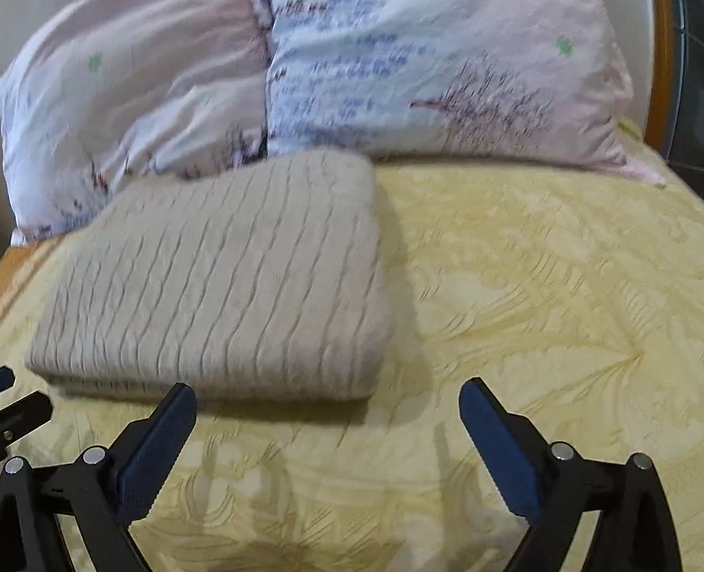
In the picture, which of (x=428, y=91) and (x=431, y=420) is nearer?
(x=431, y=420)

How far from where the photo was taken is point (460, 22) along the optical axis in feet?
0.717

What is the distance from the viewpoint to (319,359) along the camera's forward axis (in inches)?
4.71

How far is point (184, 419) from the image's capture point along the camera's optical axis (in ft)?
0.310

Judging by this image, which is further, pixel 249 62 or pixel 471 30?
pixel 249 62

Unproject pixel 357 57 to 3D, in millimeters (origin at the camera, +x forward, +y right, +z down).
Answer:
(257, 9, -214)

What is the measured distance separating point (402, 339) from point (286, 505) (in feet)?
0.333

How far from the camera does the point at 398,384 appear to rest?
15.6 centimetres

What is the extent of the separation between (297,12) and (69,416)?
0.412 metres

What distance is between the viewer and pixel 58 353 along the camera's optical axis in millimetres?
144

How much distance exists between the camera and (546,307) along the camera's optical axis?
175 mm

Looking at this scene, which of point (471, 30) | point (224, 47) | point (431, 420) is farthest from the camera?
point (224, 47)

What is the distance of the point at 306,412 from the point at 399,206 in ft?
0.587

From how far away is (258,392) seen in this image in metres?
0.129

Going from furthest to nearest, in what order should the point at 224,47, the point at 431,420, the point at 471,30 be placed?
the point at 224,47
the point at 471,30
the point at 431,420

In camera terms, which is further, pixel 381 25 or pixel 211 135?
pixel 211 135

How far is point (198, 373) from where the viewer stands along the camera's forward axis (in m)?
0.127

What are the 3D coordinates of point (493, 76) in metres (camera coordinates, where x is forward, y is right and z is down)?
(0.243, 0.134, -0.193)

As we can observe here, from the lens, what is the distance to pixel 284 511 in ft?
0.381

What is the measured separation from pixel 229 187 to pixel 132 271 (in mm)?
94

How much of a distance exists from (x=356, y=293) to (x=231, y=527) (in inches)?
4.67

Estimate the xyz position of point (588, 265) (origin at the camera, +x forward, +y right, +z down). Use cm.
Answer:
(19.3, 16.9, -1.5)

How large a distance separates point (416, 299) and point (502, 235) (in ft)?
0.299
